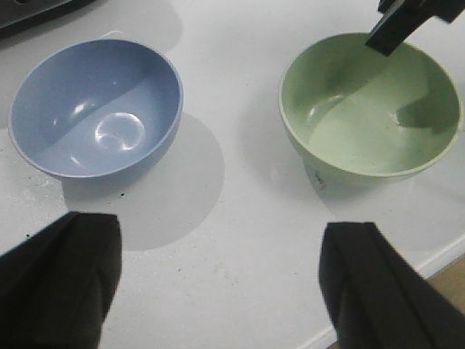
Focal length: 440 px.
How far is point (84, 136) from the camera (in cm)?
40.0
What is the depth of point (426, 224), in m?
0.34
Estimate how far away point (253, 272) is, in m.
0.33
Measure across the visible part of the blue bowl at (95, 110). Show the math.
Physical span ≈ 13.5 cm
Edge pixels: (10, 132), (181, 84)
Span in pixels = √((181 − 10)² + (132 − 84)²) = 178 px
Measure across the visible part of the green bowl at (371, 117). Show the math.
Physical span ≈ 13.0 cm
Edge pixels: (280, 107), (460, 107)
Span in pixels = 460 − 280 = 180 px
